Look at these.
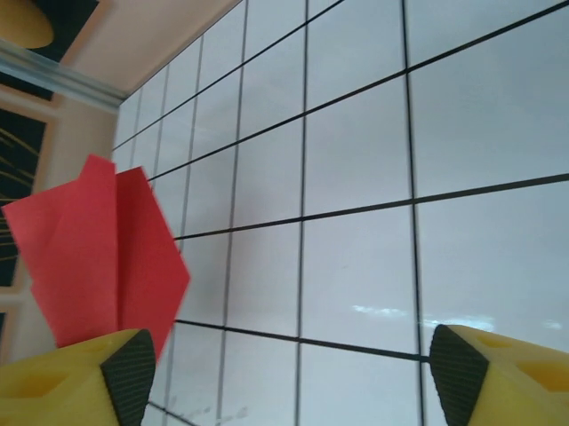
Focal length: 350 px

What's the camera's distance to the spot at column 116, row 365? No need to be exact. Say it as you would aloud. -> Eight centimetres.
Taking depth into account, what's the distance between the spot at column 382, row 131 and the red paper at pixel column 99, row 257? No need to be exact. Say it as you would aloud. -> Twenty-two centimetres.
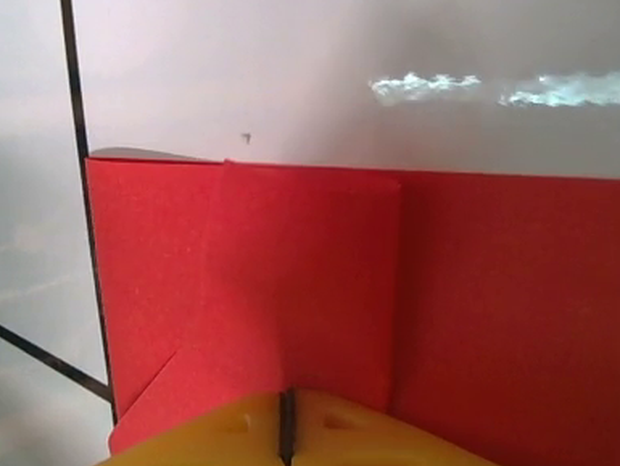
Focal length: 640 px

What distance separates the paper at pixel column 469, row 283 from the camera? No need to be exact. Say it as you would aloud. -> Seven centimetres.
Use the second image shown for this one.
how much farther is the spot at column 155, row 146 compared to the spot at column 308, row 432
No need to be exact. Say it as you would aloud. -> Three centimetres.
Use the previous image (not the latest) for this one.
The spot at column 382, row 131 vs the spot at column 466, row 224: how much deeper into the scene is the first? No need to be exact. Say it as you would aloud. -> Five centimetres.
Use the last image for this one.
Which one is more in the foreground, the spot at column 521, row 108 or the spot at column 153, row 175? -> The spot at column 521, row 108.
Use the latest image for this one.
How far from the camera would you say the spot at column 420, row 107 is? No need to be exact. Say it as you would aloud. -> Seven centimetres.
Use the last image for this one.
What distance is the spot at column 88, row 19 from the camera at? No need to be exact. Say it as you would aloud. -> Eleven centimetres.
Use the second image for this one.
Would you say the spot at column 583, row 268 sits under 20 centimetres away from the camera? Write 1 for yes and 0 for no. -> 1
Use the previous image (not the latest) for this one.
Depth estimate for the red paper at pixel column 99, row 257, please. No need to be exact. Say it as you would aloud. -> Twenty-four centimetres.
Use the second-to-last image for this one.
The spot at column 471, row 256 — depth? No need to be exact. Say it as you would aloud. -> Twenty-one centimetres.
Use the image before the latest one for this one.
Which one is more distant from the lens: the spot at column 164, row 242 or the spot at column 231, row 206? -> The spot at column 231, row 206.
